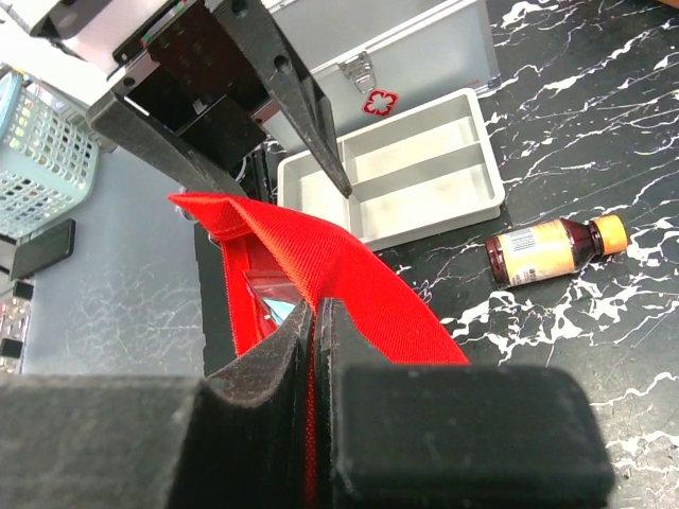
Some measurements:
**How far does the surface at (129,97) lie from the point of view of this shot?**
About 22 centimetres

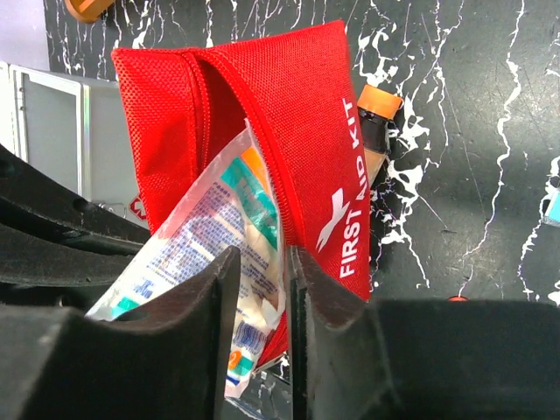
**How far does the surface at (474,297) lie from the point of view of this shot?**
About 25 centimetres

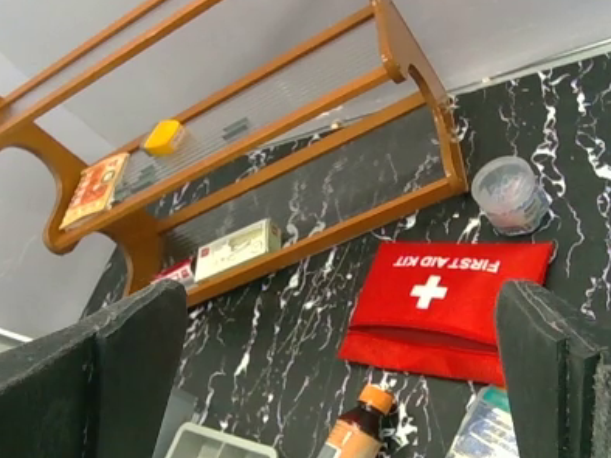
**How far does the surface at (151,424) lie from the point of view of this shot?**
About 13 centimetres

